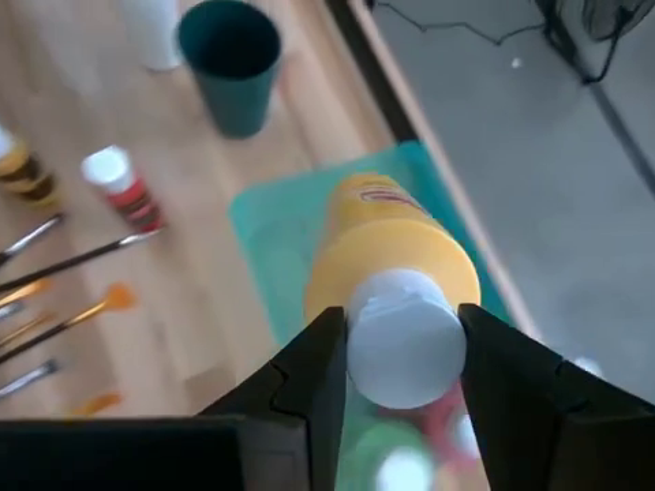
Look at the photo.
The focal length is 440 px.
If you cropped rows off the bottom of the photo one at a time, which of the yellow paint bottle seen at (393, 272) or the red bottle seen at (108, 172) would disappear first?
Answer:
the yellow paint bottle
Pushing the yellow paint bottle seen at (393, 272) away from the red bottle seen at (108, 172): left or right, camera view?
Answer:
right
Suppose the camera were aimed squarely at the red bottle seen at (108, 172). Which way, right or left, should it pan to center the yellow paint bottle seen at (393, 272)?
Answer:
right
